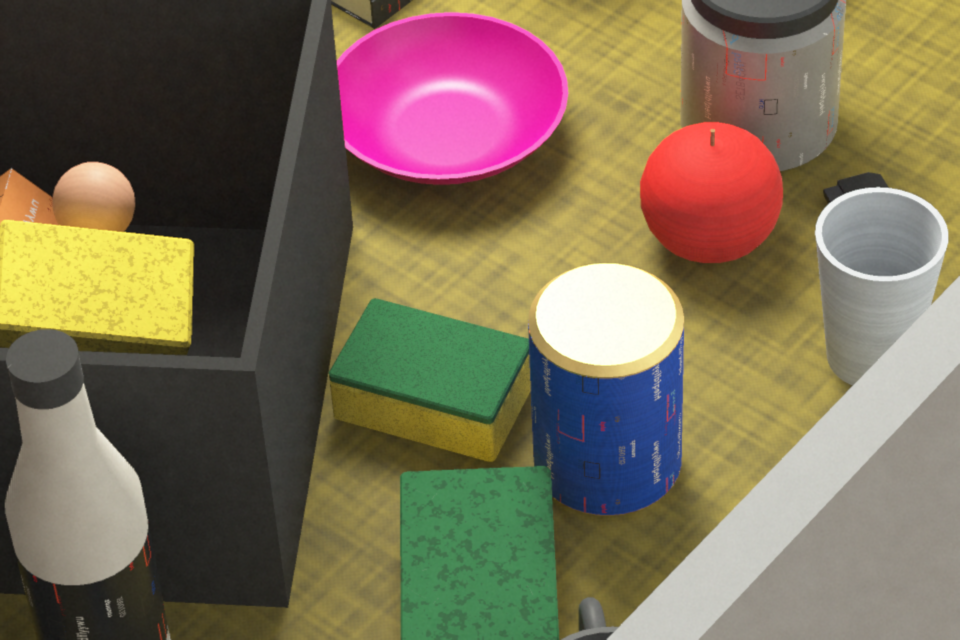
Q1. I want to know how far the cup @ <875, 249> is from the camera.
[1] 1.49 m
[2] 0.75 m
[3] 2.97 m
A1. [1]

Q2. I want to know how far the can @ <607, 387> is from the camera.
[1] 5.32 m
[2] 2.70 m
[3] 1.37 m
[4] 0.70 m
A2. [3]

Q3. I want to know how far the bowl @ <449, 97> is from the camera.
[1] 0.84 m
[2] 1.65 m
[3] 0.43 m
[4] 3.25 m
A3. [2]

Q4. I want to know how far the sponge @ <431, 379> is from the camera.
[1] 1.47 m
[2] 1.01 m
A4. [1]

